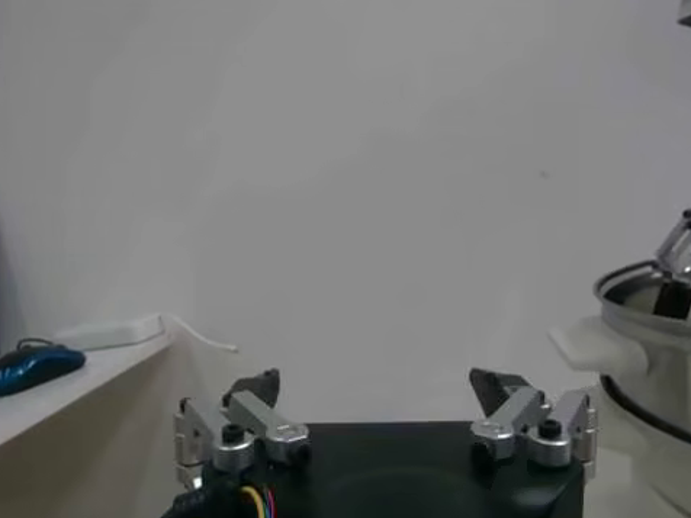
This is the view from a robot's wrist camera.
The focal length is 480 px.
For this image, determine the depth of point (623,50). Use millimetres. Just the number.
604

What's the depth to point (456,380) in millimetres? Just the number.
654

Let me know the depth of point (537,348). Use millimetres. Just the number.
639

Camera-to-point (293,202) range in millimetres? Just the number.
661

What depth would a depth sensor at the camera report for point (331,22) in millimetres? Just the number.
639

